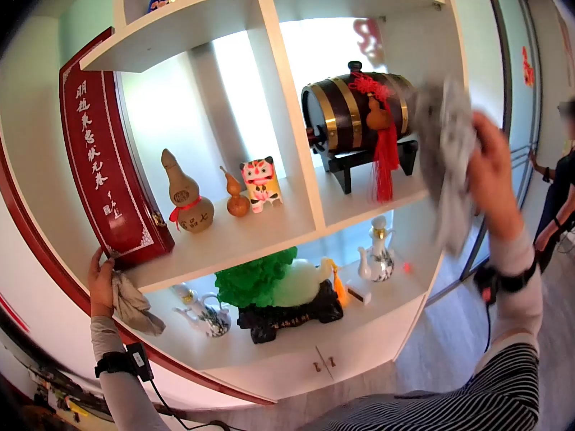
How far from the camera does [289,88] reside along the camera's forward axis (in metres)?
0.229

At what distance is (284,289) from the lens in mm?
511

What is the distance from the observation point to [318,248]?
2.356 feet

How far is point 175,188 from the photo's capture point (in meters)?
0.377

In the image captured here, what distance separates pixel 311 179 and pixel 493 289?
311mm

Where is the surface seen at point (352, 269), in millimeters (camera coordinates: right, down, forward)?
(240, 200, 781)

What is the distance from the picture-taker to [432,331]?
3.861 ft

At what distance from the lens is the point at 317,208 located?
328 millimetres

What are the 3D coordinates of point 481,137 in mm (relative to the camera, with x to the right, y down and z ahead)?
(194, -81, 148)

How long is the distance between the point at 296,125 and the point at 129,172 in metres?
0.310

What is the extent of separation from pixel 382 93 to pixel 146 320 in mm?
586

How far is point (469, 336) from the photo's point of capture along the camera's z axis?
974mm

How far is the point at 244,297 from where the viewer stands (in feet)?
1.600

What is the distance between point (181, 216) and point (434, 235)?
43.0cm

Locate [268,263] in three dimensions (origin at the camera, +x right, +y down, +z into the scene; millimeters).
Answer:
(-44, 107, 489)

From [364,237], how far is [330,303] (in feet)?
0.908

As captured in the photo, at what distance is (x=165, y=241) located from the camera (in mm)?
391
